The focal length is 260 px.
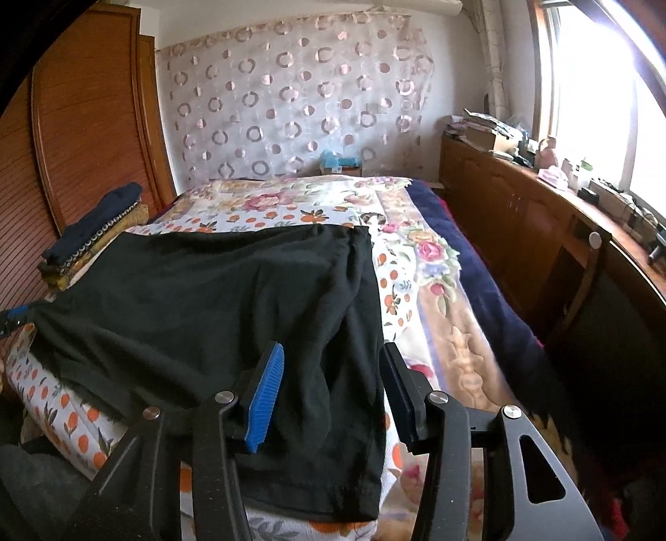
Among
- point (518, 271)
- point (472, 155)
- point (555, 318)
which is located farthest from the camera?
point (472, 155)

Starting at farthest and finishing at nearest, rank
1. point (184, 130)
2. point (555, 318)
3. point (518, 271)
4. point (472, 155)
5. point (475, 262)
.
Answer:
1. point (184, 130)
2. point (472, 155)
3. point (518, 271)
4. point (555, 318)
5. point (475, 262)

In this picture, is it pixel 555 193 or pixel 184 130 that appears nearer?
pixel 555 193

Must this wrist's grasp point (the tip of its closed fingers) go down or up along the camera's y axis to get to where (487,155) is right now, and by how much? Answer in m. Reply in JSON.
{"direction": "up", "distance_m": 0.831}

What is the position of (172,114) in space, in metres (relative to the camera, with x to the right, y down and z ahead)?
(-1.423, -1.482, 1.630)

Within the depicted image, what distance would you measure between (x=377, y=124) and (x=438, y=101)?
1.878ft

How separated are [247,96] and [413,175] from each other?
155.1 centimetres

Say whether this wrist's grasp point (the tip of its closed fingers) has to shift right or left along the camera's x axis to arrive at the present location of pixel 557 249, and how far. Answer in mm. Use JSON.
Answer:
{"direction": "right", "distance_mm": 968}

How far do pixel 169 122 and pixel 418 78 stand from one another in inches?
83.86

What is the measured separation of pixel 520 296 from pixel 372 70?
1.864m

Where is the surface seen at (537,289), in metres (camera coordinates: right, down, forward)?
(0.972, 0.022, 1.008)

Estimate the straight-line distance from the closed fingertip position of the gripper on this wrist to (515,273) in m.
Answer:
1.419

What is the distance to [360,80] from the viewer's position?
158.9cm

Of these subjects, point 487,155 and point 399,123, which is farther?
point 399,123

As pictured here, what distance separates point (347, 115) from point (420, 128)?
60.5 centimetres

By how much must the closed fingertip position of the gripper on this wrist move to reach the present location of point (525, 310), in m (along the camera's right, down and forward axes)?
(0.969, 0.098, 0.969)

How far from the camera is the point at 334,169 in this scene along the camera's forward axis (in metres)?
1.948

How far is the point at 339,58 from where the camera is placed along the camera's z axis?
146.0 cm

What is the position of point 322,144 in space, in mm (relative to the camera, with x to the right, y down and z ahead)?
(-101, -1151, 1973)

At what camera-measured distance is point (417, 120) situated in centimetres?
179.1

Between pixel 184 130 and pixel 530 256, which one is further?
pixel 184 130

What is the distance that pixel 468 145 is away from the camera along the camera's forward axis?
59.49 inches

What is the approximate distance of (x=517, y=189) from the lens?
108.1 centimetres

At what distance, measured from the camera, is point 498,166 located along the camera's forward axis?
1211 mm

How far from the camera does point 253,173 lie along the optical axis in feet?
6.939

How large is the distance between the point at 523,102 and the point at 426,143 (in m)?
0.952

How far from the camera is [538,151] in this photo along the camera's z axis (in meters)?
1.066
